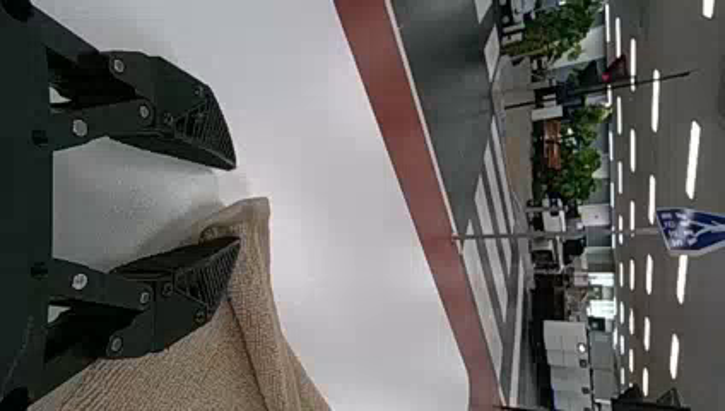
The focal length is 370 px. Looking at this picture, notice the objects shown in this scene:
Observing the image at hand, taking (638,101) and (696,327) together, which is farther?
(638,101)

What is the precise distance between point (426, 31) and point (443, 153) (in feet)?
3.640

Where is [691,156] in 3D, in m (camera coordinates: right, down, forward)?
(4.828, -0.695, 5.380)

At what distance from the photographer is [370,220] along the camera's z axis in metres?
0.351

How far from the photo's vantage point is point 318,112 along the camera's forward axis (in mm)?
295

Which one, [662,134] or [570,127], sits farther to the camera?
[570,127]

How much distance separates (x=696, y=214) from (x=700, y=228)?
0.164 metres

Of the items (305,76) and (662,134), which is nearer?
(305,76)

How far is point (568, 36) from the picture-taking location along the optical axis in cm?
747.5

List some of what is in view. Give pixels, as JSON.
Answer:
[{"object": "towel", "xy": [257, 341]}]

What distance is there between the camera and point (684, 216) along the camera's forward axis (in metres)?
2.600

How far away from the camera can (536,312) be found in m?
8.203

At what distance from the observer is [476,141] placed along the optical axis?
4.752 metres

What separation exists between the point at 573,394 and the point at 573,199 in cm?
466.9

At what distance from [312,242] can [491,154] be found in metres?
5.576

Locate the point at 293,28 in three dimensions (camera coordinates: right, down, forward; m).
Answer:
(-0.052, -0.131, 0.275)

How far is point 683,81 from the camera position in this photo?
217.28 inches

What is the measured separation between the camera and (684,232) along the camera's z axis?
2.489 meters
